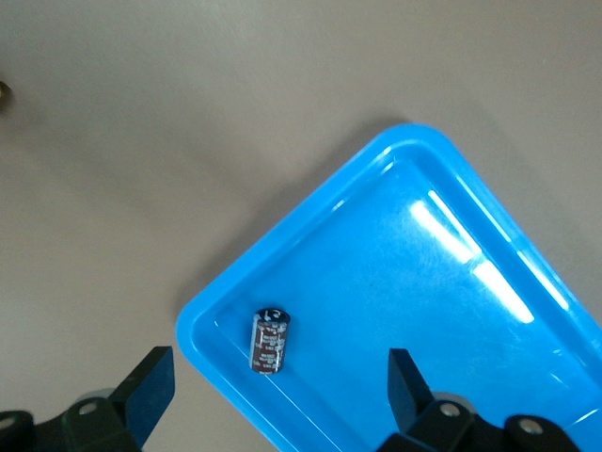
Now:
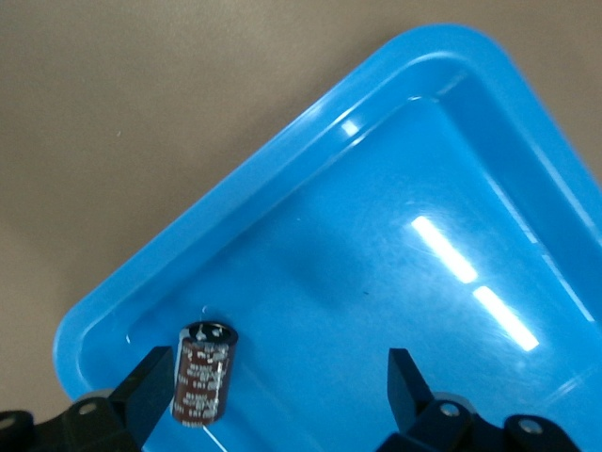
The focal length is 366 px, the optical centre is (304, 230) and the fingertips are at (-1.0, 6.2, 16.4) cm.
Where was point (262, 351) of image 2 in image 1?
[305, 326]
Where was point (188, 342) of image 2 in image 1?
[261, 322]
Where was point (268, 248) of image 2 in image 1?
[306, 259]
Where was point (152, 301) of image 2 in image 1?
[233, 298]
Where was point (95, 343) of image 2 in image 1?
[199, 326]
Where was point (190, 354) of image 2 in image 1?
[262, 329]
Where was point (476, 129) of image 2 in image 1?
[438, 180]
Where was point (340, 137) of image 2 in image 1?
[351, 191]
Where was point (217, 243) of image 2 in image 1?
[275, 259]
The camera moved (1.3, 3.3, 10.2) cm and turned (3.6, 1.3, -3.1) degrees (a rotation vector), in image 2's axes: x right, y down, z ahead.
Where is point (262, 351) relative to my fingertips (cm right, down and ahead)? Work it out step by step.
Same point in image 1: (305, 326)
Lens distortion: small
Without the rotation = (305, 326) rotated by (-3.6, -1.3, 3.1) degrees = (291, 351)
Disparity in x = 291 - 262 = 29 px
Pixels from centre = 291 - 304 = -13 px
Depth = (focal length · move right - pixels from centre · move ahead) / disparity = (366 · 1.3 - (-13) · 10.2) / 29 = (475.8 - (-132.6)) / 29 = 608.4 / 29 = 21.0 cm
Right of the camera = (x - centre x) · depth / focal length = (262 - 304) · 21.0 / 366 = -2.4 cm
Down from the camera = (y - centre y) · depth / focal length = (351 - 230) · 21.0 / 366 = 6.9 cm
From the fingertips = (right, down, depth) - fingertips = (-2.4, 6.9, 21.0) - (-1.0, 6.2, 16.4) = (-1.4, 0.7, 4.6) cm
Would closing now pinch that exact spot? no
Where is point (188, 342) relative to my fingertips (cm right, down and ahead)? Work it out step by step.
Same point in image 1: (261, 322)
Lens distortion: small
Without the rotation = (261, 322) rotated by (-3.6, -1.3, 3.1) degrees = (246, 344)
Disparity in x = 246 - 188 = 58 px
Pixels from centre = 246 - 304 = -58 px
Depth = (focal length · move right - pixels from centre · move ahead) / disparity = (366 · 1.3 - (-58) · 10.2) / 58 = (475.8 - (-591.6)) / 58 = 1067.4 / 58 = 18.4 cm
Right of the camera = (x - centre x) · depth / focal length = (188 - 304) · 18.4 / 366 = -5.8 cm
Down from the camera = (y - centre y) · depth / focal length = (342 - 230) · 18.4 / 366 = 5.6 cm
From the fingertips = (right, down, depth) - fingertips = (-5.8, 5.6, 18.4) - (-1.0, 6.2, 16.4) = (-4.8, -0.6, 2.0) cm
Would closing now pinch that exact spot? no
